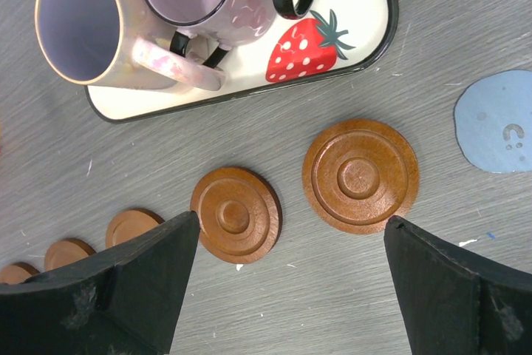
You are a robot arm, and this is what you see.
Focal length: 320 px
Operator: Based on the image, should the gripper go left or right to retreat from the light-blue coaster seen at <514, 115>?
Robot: left
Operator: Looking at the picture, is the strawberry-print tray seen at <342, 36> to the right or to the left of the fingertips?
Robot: right
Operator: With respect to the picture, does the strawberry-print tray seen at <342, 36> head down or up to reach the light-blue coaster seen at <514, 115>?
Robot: down
